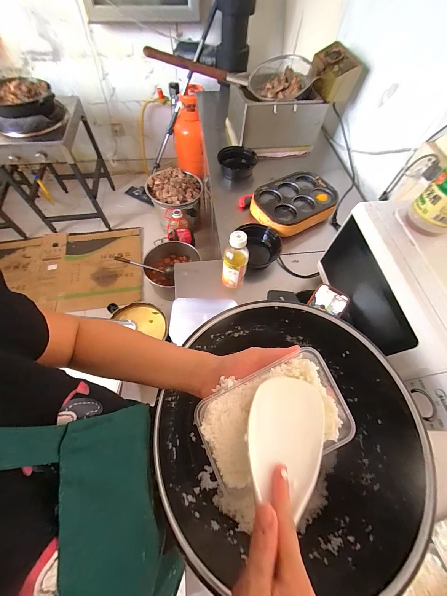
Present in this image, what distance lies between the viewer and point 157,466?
0.30 m

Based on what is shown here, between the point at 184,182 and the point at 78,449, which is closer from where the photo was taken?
the point at 78,449

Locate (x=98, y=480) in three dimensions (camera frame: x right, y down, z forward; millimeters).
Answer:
(-99, 145, 184)

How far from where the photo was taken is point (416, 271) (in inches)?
17.27

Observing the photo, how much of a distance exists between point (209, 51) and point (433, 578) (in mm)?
2403

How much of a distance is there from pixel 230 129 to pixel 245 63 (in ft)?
2.60

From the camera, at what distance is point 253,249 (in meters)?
0.83

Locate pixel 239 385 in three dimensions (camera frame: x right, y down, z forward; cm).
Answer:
(1.9, 10.5, 27.8)

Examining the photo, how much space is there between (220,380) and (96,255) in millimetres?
1840

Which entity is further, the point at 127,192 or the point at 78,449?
the point at 127,192

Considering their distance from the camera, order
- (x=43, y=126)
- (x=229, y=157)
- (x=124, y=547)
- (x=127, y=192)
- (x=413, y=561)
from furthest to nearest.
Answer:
(x=127, y=192), (x=43, y=126), (x=229, y=157), (x=413, y=561), (x=124, y=547)

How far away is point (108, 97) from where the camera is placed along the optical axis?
177.7 centimetres

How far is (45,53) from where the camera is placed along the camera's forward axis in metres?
1.53

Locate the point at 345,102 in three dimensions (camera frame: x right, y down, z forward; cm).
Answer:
(51.4, -82.6, 98.5)

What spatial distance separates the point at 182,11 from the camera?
1406mm

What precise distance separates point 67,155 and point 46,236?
0.75 metres

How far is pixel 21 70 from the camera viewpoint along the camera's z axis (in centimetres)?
161.8

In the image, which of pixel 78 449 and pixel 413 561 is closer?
pixel 78 449

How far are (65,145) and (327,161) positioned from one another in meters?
1.46

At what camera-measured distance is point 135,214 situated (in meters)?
1.99

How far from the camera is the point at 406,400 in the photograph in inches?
13.36

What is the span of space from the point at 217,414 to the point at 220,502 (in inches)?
12.64

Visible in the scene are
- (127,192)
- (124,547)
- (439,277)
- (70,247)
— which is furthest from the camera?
(127,192)
